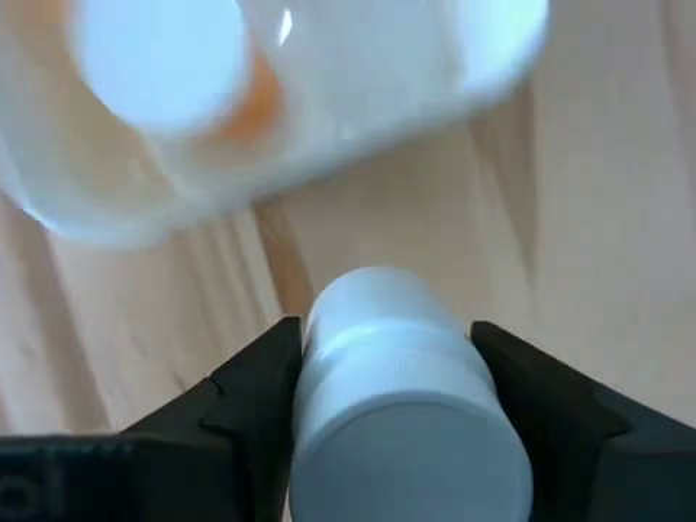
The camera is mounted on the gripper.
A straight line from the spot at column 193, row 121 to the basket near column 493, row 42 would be 0.127 m long.
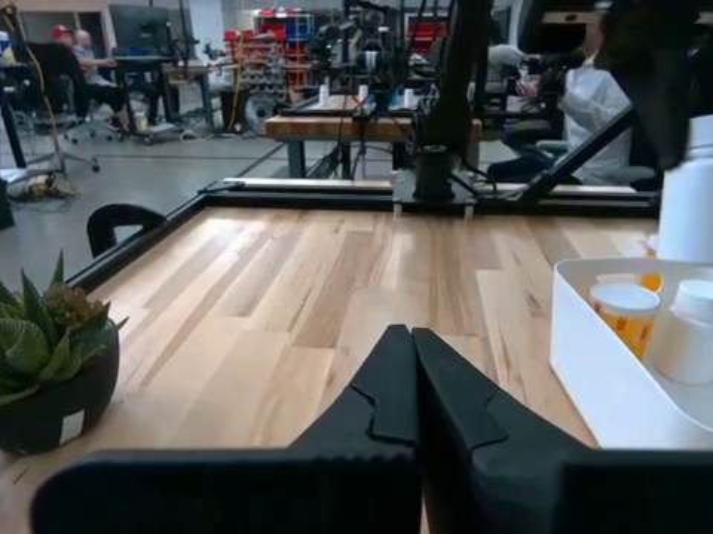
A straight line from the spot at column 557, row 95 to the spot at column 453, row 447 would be 2.027 m long.
